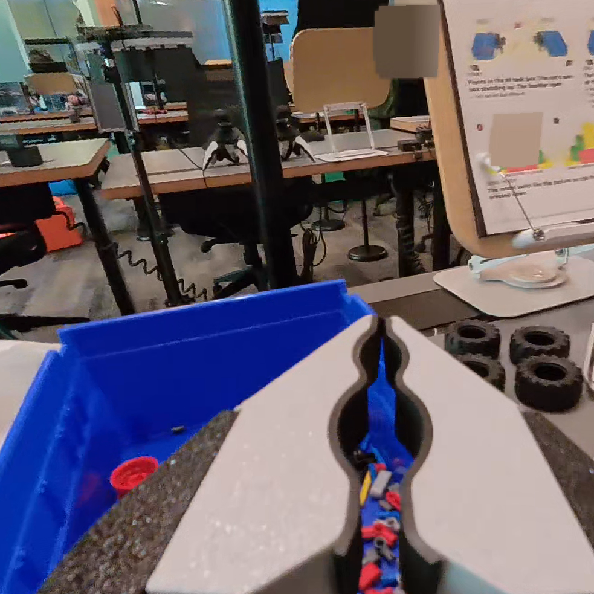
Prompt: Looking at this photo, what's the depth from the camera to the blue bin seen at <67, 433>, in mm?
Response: 315

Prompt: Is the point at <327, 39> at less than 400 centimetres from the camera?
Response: Yes.

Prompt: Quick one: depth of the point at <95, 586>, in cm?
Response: 6.6

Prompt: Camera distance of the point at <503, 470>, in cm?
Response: 7.4

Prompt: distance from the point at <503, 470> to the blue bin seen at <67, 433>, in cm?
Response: 29.9

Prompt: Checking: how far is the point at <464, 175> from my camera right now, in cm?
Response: 46.7

